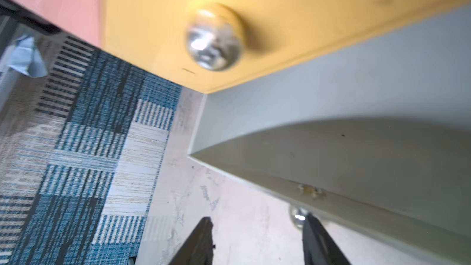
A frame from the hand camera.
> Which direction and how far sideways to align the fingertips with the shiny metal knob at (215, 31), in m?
0.014 m to the left
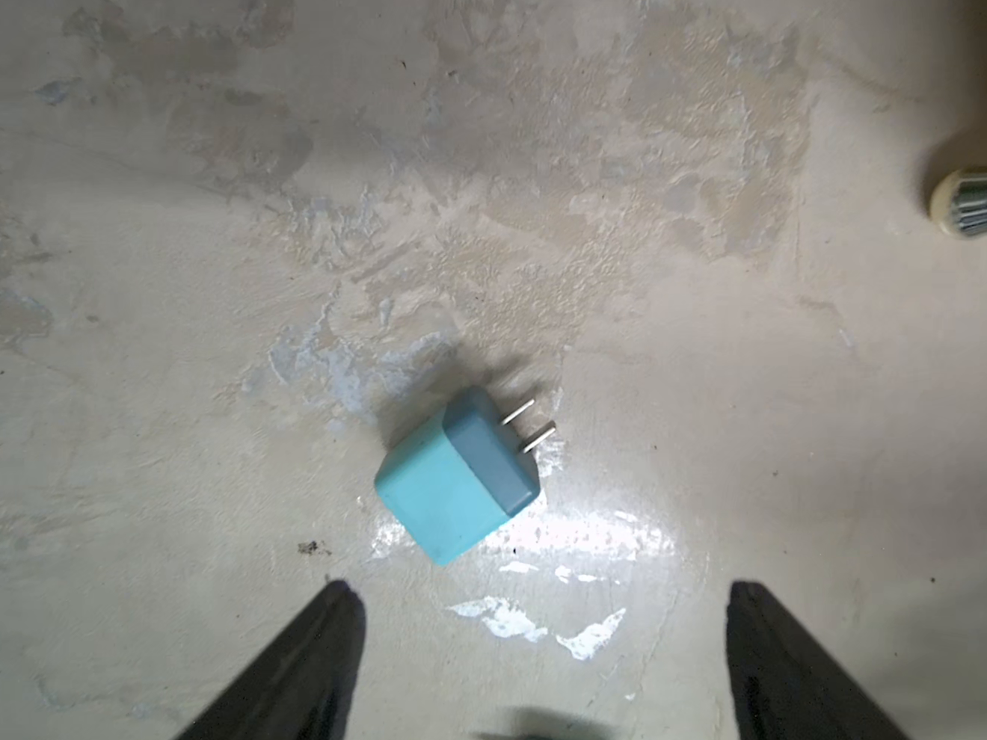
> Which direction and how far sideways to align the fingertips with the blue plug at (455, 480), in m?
0.031 m to the left
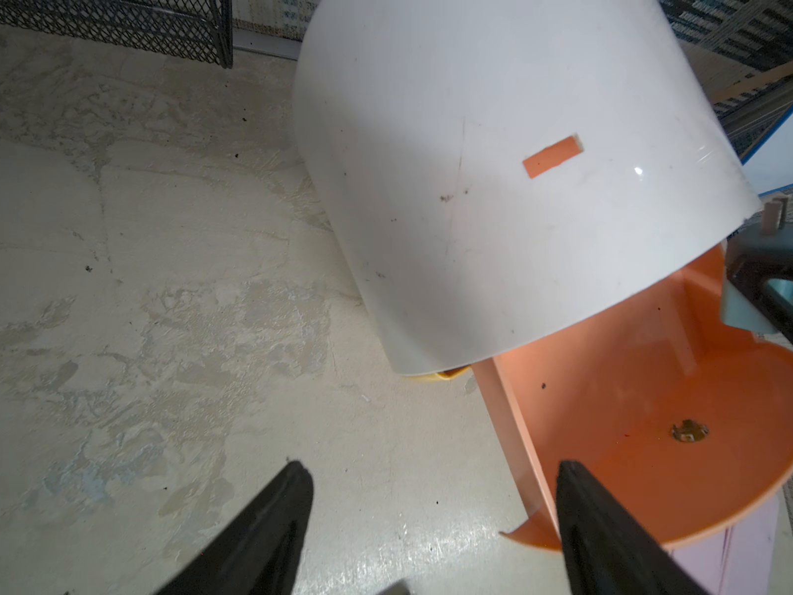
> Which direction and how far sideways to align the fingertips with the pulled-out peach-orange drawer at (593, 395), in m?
0.091 m to the right
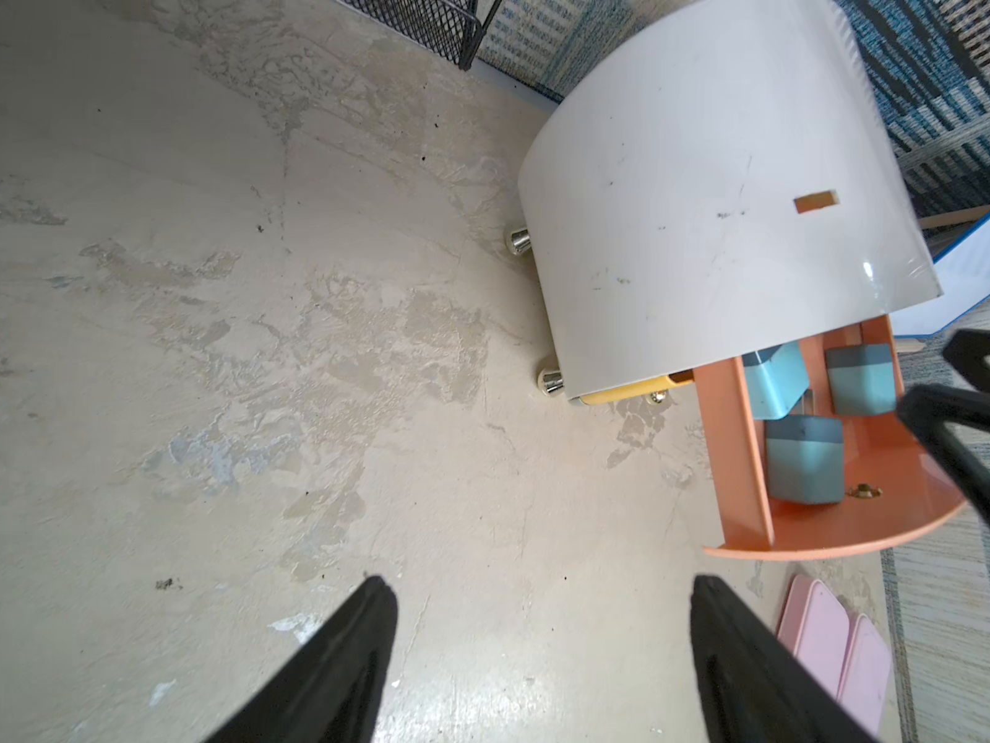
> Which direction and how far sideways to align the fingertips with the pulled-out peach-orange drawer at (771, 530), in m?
0.108 m to the right
